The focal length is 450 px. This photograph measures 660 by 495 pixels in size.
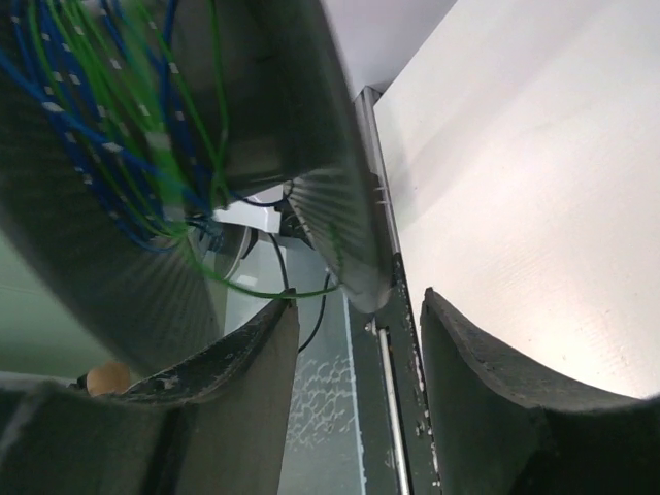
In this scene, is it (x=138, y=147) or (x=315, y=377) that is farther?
(x=315, y=377)

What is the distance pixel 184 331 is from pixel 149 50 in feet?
0.286

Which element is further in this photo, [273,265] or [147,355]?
[273,265]

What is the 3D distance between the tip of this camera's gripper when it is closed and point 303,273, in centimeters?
65.5

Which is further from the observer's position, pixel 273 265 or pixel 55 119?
pixel 273 265

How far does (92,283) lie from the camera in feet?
0.355

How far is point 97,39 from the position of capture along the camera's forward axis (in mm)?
131

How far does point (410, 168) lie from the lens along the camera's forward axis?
1.983ft

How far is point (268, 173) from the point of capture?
0.157 meters

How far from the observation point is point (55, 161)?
0.121 metres

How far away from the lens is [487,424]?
6.7cm

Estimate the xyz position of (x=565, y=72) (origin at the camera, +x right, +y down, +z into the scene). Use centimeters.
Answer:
(22.8, -17.0, 41.2)

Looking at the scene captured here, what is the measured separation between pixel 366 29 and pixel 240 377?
73.6cm

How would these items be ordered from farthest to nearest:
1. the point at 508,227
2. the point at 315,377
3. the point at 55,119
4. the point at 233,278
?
the point at 233,278 → the point at 315,377 → the point at 508,227 → the point at 55,119

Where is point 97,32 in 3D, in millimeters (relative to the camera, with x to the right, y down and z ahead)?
(-66, -61, 131)

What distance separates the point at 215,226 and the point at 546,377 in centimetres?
91.7

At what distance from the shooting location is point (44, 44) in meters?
0.128

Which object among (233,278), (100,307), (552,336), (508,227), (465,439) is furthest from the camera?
(233,278)

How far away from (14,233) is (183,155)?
63mm

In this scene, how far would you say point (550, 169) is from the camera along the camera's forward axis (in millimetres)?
398

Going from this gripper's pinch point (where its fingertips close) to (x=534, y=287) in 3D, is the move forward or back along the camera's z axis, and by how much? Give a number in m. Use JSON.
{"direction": "forward", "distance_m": 0.231}

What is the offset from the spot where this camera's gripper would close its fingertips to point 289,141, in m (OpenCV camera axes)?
(-0.024, -0.052, 0.002)

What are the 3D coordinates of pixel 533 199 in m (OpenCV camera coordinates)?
(0.193, -0.045, 0.407)

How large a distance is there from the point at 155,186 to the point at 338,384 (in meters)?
0.513

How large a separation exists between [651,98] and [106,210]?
38.9 centimetres

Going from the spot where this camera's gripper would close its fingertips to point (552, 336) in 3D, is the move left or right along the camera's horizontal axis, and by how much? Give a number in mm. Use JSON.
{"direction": "right", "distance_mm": 173}

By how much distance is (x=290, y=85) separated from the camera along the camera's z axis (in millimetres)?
128
